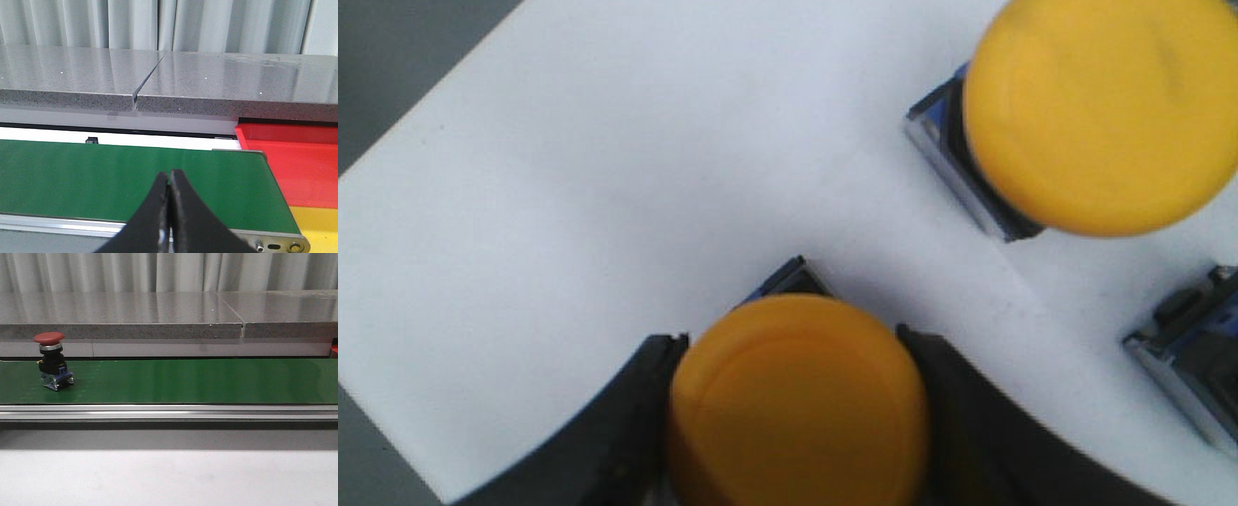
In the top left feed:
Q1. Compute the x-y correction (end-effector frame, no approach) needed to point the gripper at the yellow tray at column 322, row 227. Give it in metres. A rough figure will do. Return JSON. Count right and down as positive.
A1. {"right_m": 0.19, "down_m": 0.18}

